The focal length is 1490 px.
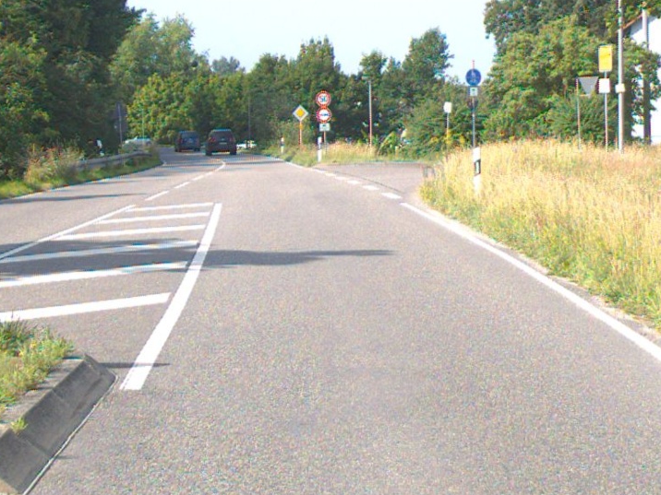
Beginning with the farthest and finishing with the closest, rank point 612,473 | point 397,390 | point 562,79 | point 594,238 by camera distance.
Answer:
point 562,79, point 594,238, point 397,390, point 612,473

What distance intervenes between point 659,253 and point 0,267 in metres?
6.26

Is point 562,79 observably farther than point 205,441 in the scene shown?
Yes

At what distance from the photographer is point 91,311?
442 inches

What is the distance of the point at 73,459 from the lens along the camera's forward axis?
21.7 feet

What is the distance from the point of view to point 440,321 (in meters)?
10.8

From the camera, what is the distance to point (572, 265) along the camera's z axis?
14.9 meters

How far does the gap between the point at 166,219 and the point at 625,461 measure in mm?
15649

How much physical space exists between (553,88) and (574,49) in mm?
1902

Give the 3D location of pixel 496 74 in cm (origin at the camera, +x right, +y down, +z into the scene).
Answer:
(737, -732, 6568)

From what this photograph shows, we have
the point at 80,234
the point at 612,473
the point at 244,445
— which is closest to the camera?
the point at 612,473

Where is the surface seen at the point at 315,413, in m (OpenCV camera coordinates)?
(-0.07, 0.79, 7.61)

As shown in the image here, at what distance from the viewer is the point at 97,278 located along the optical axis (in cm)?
1345

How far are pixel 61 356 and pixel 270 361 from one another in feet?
4.30

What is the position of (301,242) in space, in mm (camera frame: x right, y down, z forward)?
(-337, -57, 17489)

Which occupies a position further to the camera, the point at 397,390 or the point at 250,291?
the point at 250,291

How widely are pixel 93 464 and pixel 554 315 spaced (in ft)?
17.5

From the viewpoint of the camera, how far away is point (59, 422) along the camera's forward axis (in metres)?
7.17

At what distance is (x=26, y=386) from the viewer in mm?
7450

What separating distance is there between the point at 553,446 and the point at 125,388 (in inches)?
101

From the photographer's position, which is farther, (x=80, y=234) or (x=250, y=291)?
(x=80, y=234)

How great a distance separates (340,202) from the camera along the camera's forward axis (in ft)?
84.6

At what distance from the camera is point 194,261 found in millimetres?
15125
